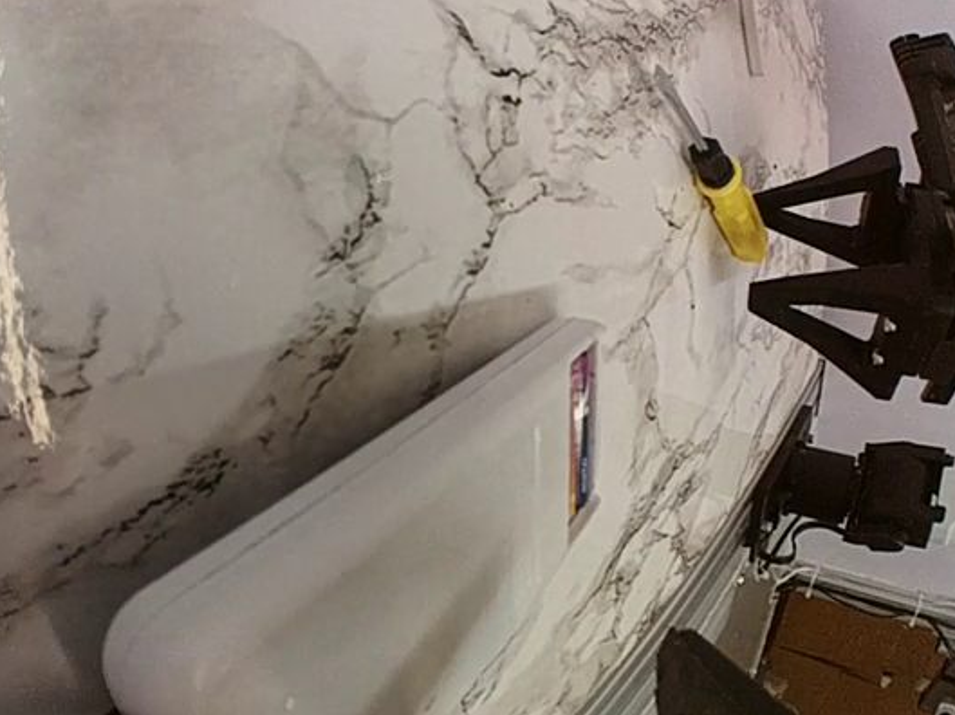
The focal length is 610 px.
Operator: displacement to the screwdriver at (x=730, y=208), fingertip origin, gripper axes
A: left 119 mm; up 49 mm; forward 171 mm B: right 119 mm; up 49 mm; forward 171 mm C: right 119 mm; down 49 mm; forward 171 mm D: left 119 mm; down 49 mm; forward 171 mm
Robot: B
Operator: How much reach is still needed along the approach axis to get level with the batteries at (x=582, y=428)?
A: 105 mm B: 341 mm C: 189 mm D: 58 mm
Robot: D
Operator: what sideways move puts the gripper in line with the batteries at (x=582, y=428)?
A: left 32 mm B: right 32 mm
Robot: B
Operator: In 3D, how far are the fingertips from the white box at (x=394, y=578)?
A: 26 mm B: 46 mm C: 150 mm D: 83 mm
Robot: A
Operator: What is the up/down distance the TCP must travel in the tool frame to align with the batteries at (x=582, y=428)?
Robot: Up 13 mm.
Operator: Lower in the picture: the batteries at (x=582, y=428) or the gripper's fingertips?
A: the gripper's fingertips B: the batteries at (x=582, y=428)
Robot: A
